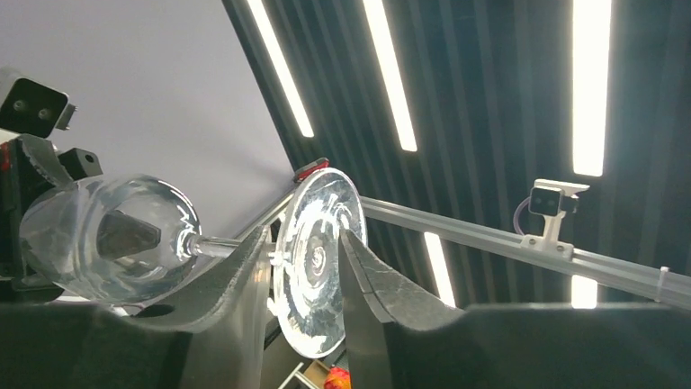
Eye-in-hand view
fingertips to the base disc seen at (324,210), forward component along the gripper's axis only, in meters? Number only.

0.005

